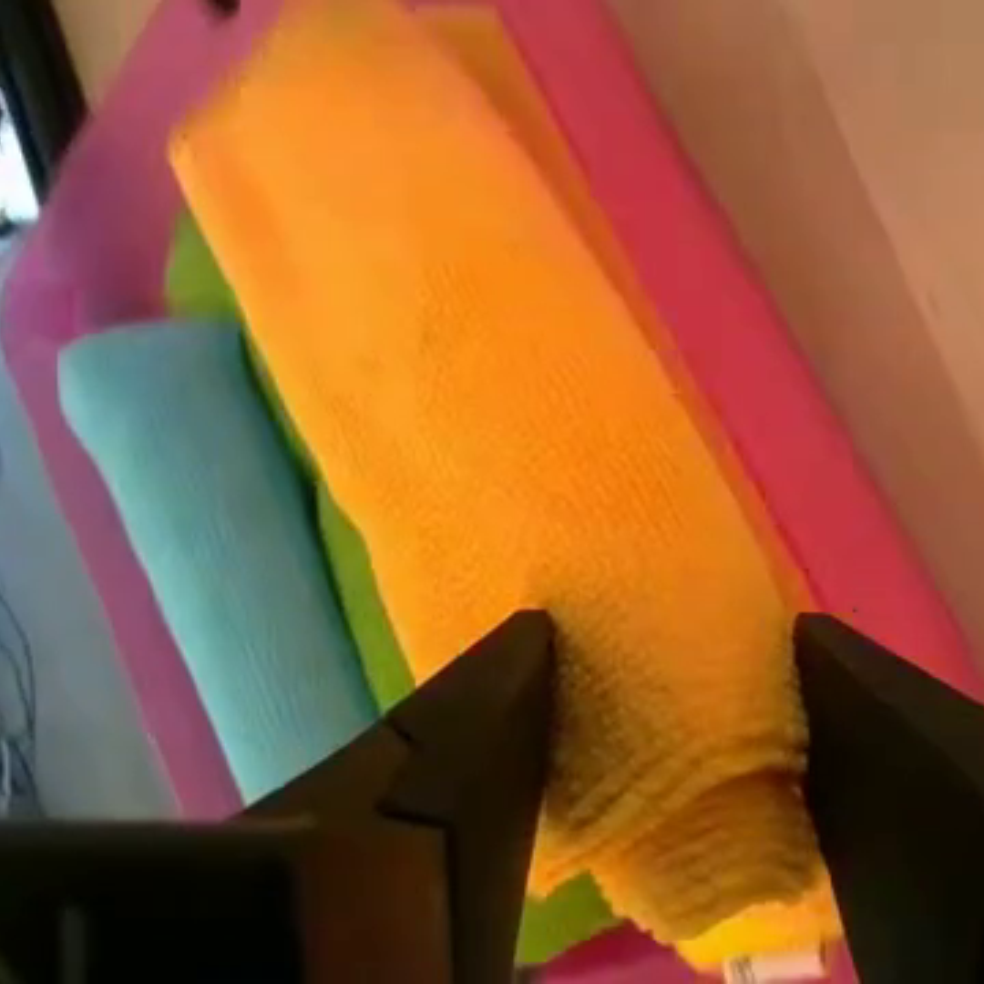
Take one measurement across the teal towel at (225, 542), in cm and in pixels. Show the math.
Actual span ≈ 3.8 cm
Edges: (148, 578), (314, 501)
Apparent span = sqrt((314 - 148)^2 + (578 - 501)^2) = 183 px
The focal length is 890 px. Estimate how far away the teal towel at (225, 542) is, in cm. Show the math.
Distance = focal length * actual span / apparent span = 890 * 3.8 / 183 = 18.5 cm
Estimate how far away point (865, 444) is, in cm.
18.9
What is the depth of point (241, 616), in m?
0.18
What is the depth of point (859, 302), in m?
0.19
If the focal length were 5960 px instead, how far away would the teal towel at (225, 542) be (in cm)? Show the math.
Distance = focal length * actual span / apparent span = 5960 * 3.8 / 183 = 123.8 cm
